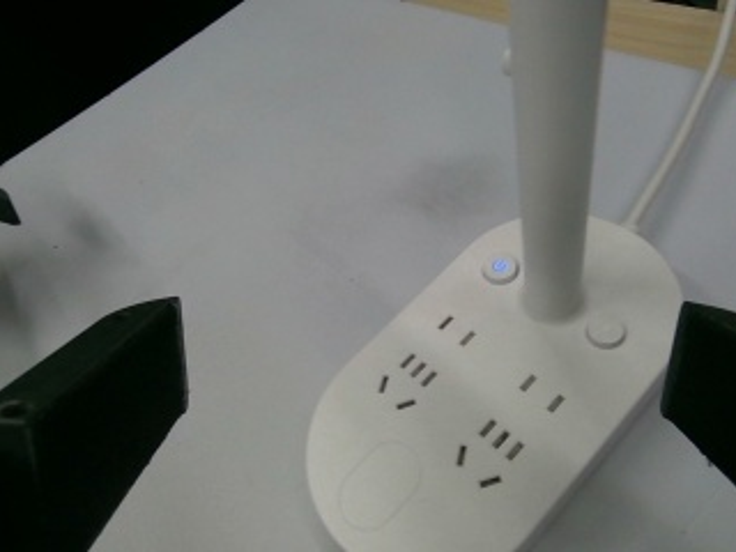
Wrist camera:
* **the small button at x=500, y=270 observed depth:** 22.6 cm
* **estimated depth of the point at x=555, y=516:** 18.1 cm
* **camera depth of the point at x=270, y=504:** 22.7 cm
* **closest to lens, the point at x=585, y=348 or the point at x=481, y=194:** The point at x=585, y=348
